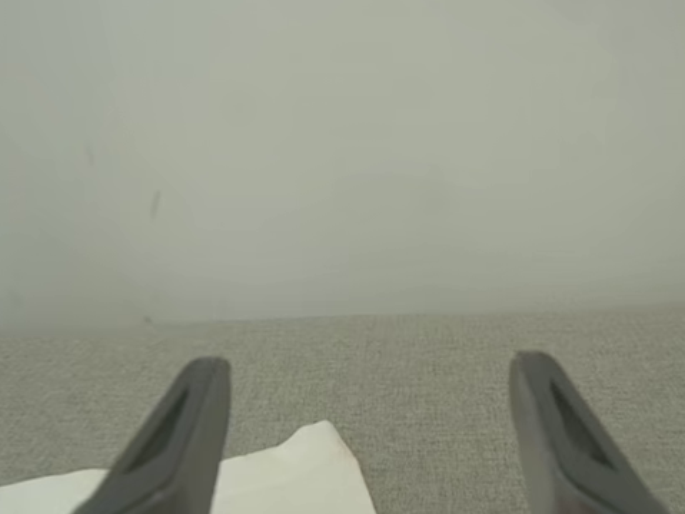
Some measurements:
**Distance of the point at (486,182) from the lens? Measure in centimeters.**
about 43.2 cm

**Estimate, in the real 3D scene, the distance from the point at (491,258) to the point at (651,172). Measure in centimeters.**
about 10.9 cm

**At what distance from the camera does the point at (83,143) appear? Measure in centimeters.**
about 44.7 cm

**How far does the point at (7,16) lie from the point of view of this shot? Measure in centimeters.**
about 41.8 cm

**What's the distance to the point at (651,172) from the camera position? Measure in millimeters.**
about 417 mm

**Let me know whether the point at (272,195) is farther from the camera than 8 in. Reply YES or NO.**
YES

